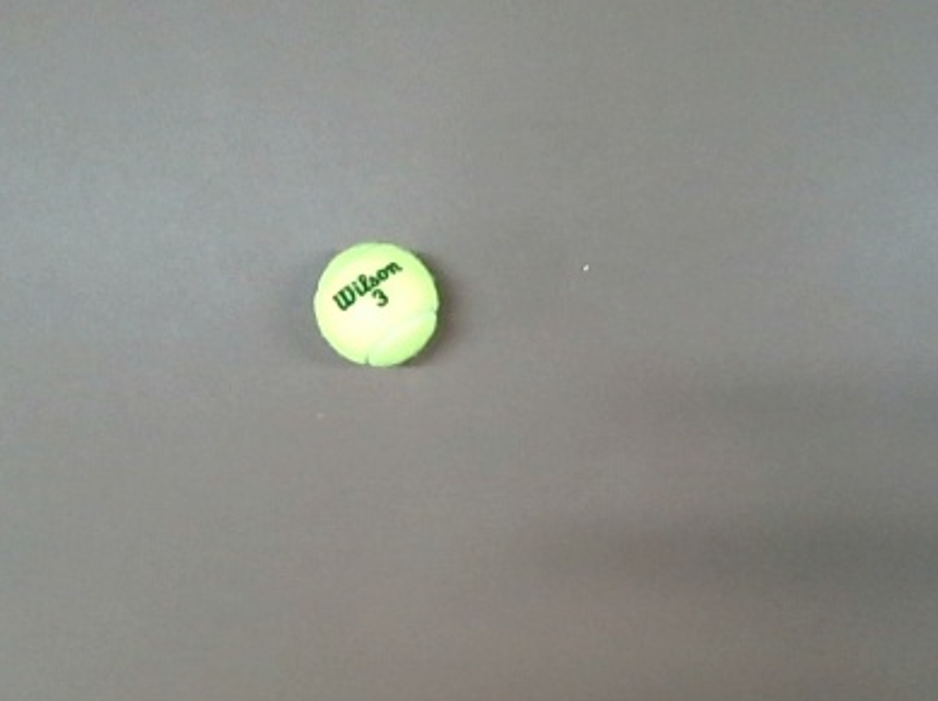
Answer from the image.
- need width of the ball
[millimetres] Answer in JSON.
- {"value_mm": 68}
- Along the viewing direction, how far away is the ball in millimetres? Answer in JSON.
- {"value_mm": 498}
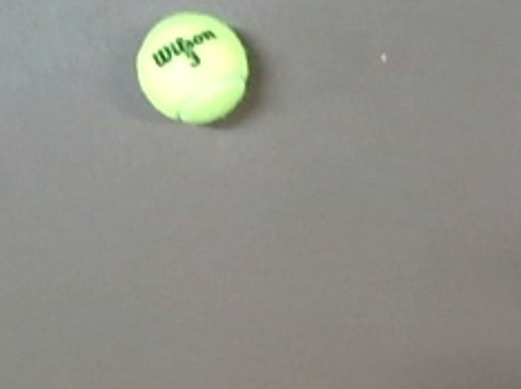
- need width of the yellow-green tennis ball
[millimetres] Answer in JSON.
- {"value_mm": 69}
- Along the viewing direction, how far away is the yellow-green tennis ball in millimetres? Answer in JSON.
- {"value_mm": 517}
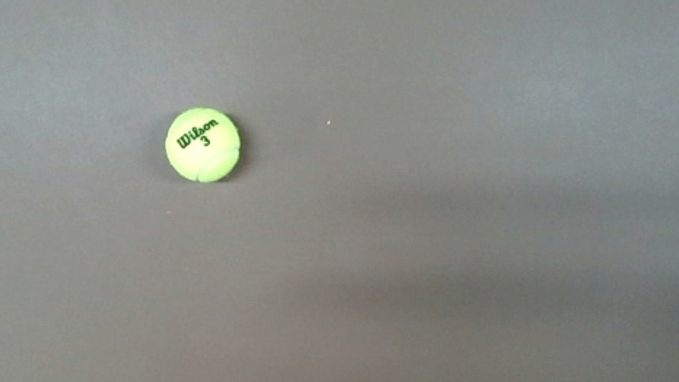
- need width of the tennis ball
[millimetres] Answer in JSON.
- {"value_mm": 70}
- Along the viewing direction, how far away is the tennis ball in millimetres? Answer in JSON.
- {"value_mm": 497}
